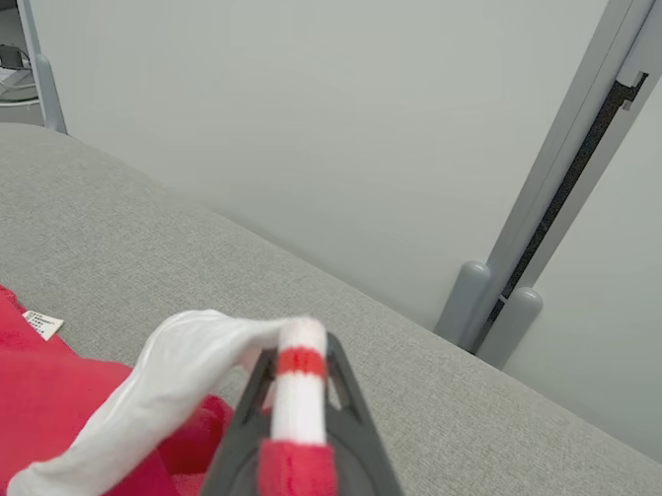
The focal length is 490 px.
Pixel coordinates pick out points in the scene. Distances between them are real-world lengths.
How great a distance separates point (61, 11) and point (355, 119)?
642mm

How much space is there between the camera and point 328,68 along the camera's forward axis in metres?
0.660

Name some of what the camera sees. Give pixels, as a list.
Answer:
- garment [56, 462]

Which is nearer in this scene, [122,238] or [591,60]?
[122,238]

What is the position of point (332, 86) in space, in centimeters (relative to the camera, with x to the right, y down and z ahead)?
(0.0, -21.0, 66.9)

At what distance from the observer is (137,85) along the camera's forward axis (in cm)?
88.6

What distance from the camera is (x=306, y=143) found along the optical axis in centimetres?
73.6

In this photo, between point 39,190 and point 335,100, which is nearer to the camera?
point 39,190

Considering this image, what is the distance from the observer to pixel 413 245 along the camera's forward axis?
0.708 m

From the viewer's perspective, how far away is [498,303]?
68.0 centimetres

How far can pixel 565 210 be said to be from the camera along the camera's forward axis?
569 mm

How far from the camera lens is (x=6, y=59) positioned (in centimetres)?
143.2

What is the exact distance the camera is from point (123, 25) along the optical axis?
0.838m

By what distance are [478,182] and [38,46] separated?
36.55 inches

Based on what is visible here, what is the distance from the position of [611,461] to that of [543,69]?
383mm

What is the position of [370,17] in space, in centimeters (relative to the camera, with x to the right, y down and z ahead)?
(4.4, -26.5, 60.1)

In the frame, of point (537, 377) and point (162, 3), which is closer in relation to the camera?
point (537, 377)

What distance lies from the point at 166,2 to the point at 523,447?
0.773 meters
